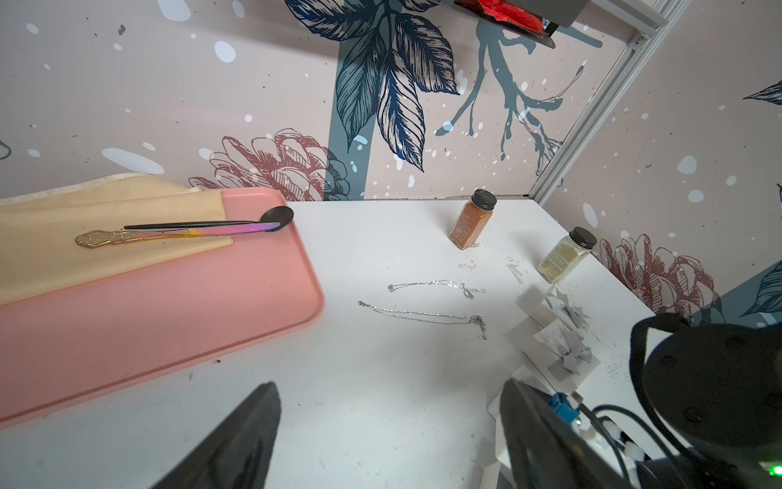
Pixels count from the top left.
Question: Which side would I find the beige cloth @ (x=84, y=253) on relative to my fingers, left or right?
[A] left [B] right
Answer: A

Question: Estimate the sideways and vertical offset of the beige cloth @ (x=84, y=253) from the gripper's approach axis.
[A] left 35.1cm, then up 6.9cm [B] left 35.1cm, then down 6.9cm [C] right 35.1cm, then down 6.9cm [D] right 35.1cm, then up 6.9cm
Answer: B

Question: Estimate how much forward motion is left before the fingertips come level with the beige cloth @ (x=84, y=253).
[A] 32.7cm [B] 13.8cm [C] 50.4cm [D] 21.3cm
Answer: D

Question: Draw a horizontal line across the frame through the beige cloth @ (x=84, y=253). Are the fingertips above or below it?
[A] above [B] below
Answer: B

